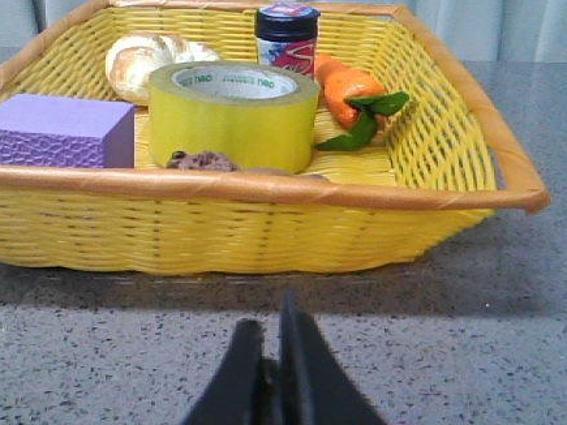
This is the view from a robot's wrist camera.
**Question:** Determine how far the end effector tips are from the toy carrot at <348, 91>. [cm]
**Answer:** 36.5 cm

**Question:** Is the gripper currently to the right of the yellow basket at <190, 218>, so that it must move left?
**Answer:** Yes

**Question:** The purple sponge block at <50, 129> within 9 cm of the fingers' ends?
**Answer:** No

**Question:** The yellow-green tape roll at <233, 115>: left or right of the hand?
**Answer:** Left

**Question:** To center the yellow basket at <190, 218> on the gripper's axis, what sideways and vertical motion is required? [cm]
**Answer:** Left 3.4 cm, then down 3.1 cm

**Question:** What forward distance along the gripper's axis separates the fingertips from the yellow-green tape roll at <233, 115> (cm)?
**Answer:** 26.5 cm

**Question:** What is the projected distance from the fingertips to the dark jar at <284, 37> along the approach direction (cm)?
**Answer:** 38.3 cm

